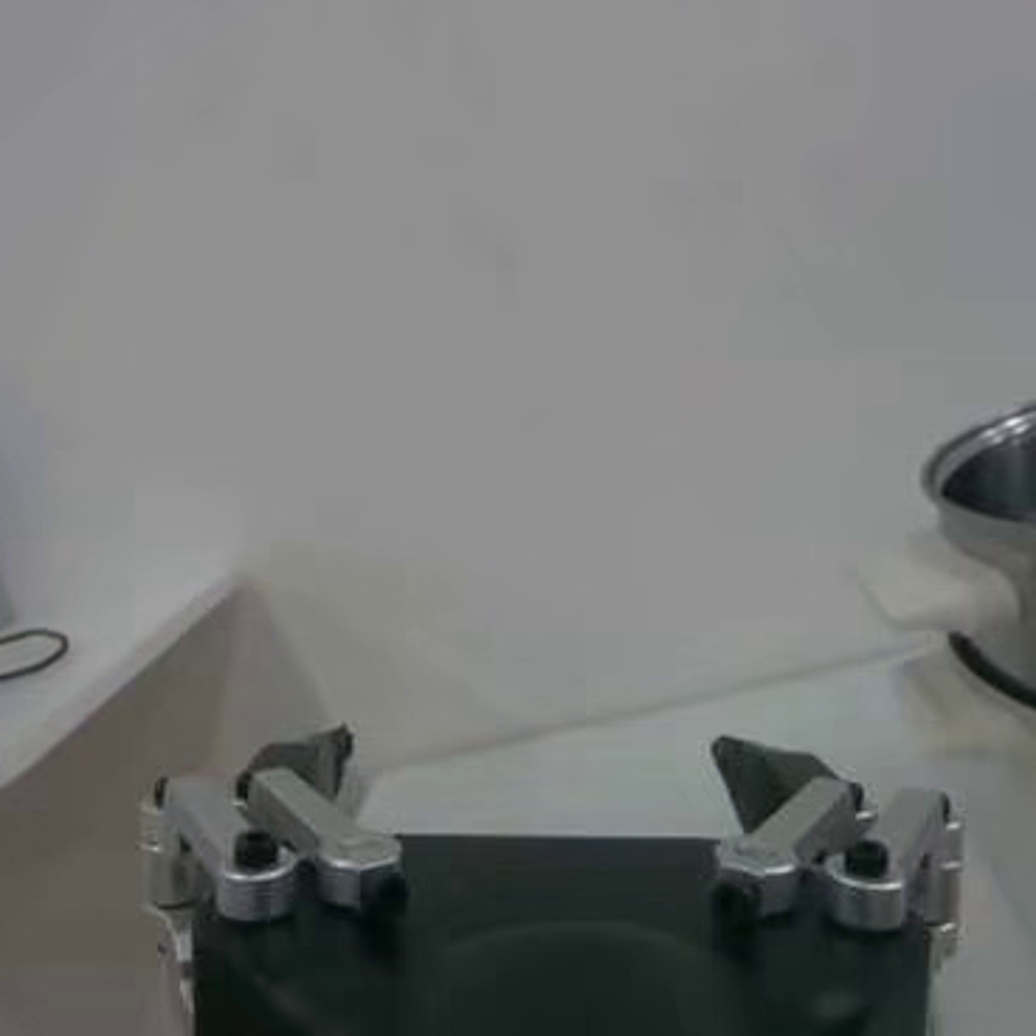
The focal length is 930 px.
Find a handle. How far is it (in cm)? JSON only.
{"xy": [930, 584], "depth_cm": 37.5}
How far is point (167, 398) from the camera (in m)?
0.757
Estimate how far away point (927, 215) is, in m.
0.660
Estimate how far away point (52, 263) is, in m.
0.742
